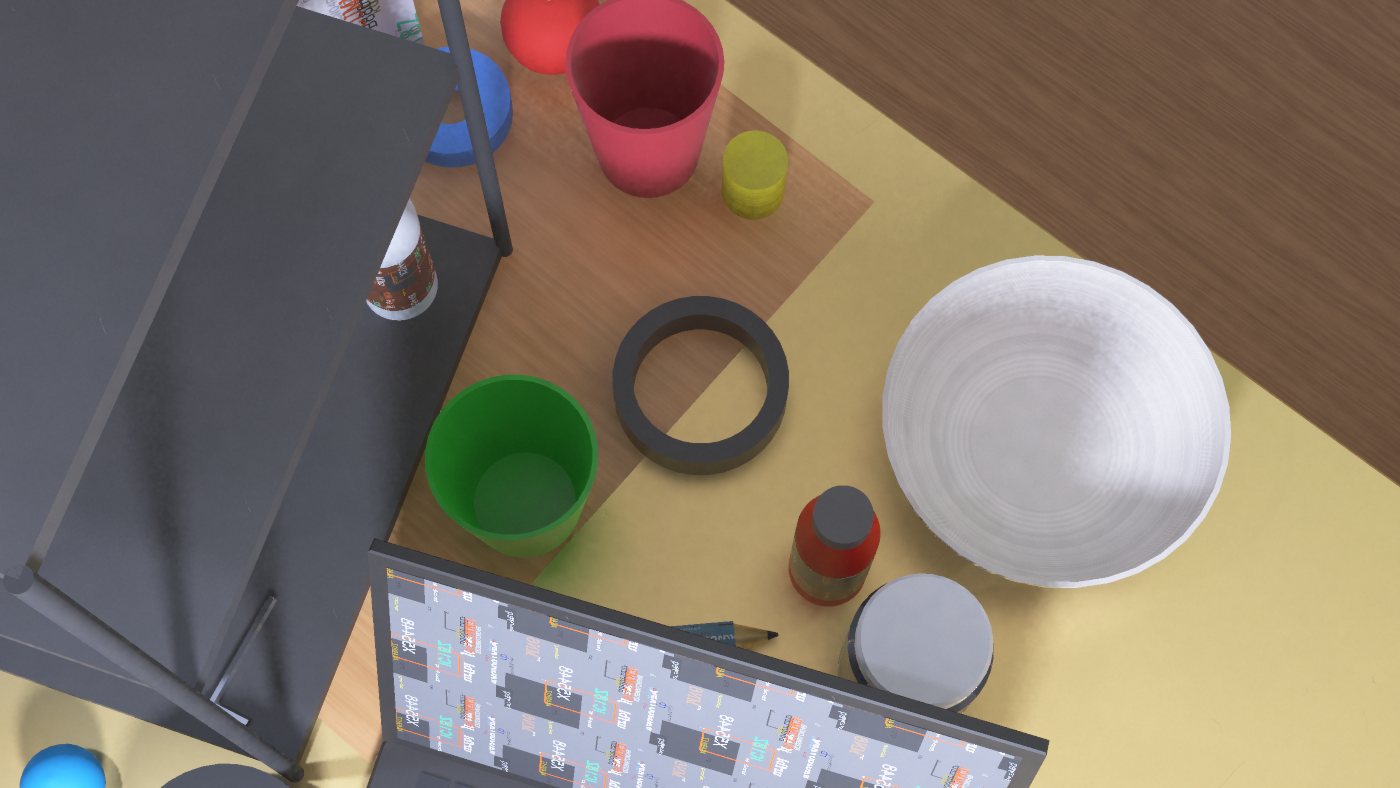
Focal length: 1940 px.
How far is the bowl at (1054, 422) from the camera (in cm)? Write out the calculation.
Real size ≈ 18.7 cm
Edge pixels: (882, 422), (1229, 422)
Size in pixels = 1229 - 882 = 347 px
Distance = focal length × real size / size in pixels = 1940 × 18.7 / 347 = 104.5 cm
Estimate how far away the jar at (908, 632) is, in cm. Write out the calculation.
Real size ≈ 7.0 cm
Edge pixels: (855, 616), (992, 657)
Size in pixels = √((992 - 855)² + (657 - 616)²) = 143 px
Distance = focal length × real size / size in pixels = 1940 × 7.0 / 143 = 95.0 cm
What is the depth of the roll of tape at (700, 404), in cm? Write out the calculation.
Real size ≈ 10.2 cm
Edge pixels: (700, 296), (700, 474)
Size in pixels = 474 - 296 = 178 px
Distance = focal length × real size / size in pixels = 1940 × 10.2 / 178 = 111.2 cm
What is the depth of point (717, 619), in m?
1.064
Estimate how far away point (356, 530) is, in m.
1.066
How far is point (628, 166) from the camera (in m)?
1.092
